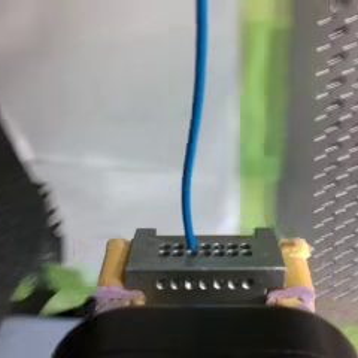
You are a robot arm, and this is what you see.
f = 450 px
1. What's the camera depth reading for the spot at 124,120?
About 0.472 m from the camera.
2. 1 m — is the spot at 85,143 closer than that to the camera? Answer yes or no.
yes
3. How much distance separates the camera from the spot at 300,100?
I'd say 0.383 m.
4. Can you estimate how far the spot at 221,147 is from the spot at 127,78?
Roughly 0.113 m.
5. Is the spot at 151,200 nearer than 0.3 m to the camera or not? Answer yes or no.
no
